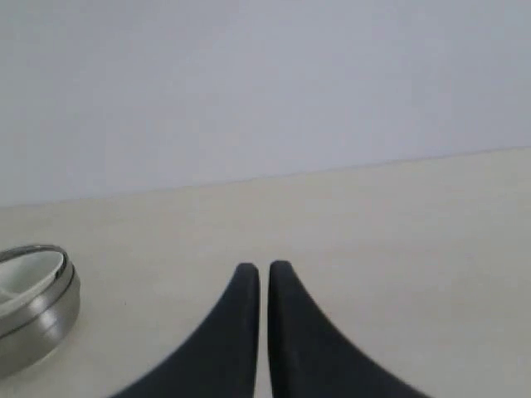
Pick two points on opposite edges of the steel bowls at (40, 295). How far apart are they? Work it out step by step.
Actual span: about 12.2 cm
Endpoints: (40, 245), (40, 359)
Apparent span = 359 - 245 = 114 px
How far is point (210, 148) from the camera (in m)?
0.699
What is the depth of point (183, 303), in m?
0.446
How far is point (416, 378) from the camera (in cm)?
32.0
